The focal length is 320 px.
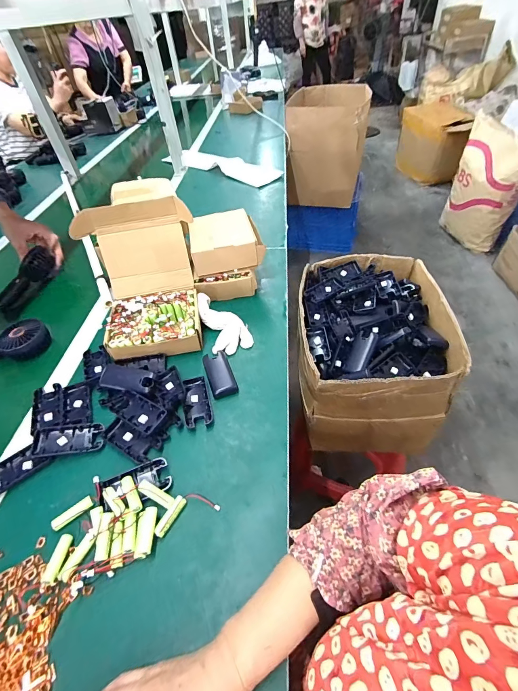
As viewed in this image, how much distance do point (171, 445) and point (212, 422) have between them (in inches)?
2.79

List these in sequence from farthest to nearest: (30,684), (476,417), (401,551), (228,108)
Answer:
(228,108) > (476,417) > (30,684) > (401,551)

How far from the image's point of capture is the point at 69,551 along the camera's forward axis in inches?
15.78

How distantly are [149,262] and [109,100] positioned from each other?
1820 mm

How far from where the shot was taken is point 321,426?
2.359ft

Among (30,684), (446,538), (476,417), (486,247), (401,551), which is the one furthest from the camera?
(486,247)

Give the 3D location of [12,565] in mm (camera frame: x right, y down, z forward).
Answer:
(-312, 278, 403)

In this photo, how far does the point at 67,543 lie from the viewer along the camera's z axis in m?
0.40

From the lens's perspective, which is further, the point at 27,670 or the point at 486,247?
the point at 486,247

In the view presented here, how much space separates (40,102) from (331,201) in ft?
4.42

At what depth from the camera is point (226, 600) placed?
367 millimetres

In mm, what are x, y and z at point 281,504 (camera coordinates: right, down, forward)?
(29, 212, 423)

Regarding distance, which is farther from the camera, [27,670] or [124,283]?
[124,283]

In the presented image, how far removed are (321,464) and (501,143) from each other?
5.346 feet

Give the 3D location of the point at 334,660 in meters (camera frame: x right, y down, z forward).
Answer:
(0.062, 0.261, 0.264)

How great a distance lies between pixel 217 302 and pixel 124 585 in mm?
517

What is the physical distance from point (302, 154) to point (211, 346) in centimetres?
145.9

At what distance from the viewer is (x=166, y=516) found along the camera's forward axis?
413 millimetres

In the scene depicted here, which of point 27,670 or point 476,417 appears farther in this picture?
point 476,417

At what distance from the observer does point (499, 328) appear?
1.47m

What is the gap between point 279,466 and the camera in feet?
1.49

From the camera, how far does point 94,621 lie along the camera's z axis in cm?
35.8

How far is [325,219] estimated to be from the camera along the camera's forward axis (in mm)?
1897
